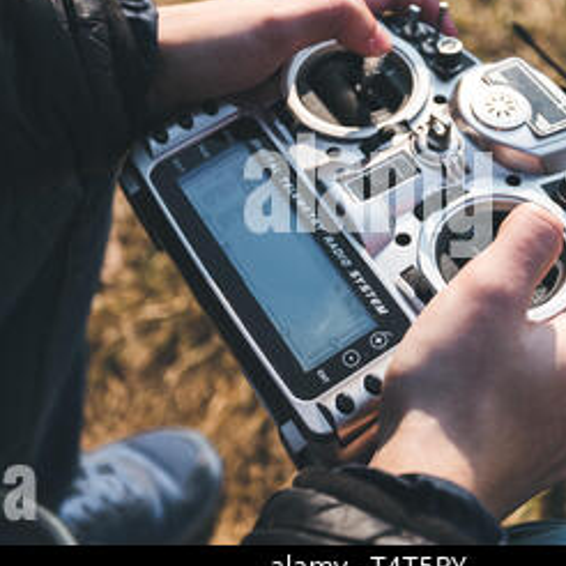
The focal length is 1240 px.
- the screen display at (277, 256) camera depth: 58.9 centimeters
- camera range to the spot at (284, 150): 61.2 centimeters
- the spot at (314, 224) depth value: 59.2 centimeters
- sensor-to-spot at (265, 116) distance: 63.1 centimeters
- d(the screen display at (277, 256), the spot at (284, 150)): 5.7 centimeters
